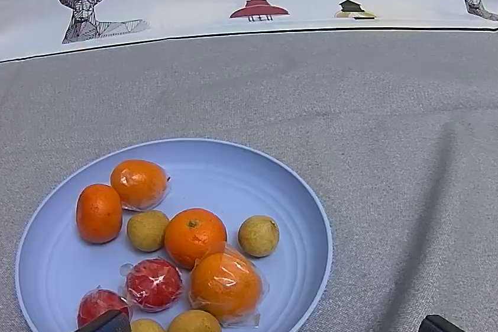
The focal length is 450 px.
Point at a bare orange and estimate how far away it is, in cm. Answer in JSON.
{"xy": [195, 237], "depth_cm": 25.8}
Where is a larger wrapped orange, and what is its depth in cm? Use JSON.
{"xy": [226, 287], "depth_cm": 23.0}
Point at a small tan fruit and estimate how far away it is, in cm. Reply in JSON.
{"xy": [148, 231], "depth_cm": 27.2}
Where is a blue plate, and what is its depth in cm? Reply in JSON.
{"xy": [280, 194], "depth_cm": 31.0}
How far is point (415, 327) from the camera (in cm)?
24.4
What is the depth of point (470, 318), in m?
0.25
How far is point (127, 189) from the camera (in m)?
0.29
